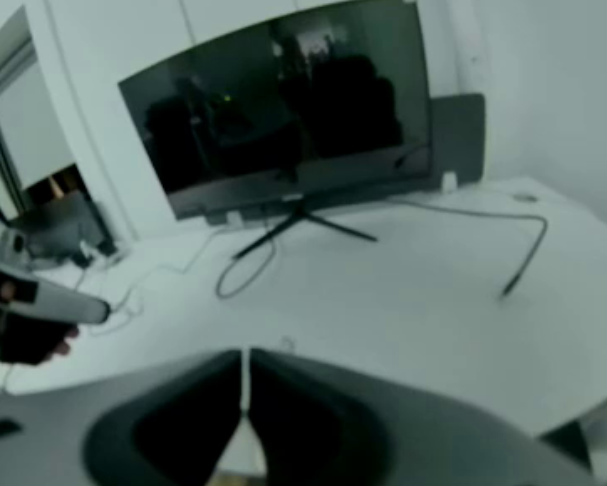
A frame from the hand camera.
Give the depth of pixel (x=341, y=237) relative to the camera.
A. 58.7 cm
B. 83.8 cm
A
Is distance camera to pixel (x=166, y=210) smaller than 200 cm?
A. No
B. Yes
B
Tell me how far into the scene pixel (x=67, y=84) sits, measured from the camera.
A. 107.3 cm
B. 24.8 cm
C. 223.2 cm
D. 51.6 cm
D
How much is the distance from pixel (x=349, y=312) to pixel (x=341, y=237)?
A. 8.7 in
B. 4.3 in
A
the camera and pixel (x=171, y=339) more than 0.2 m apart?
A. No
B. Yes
B
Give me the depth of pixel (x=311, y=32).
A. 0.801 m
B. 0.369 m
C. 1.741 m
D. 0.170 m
B
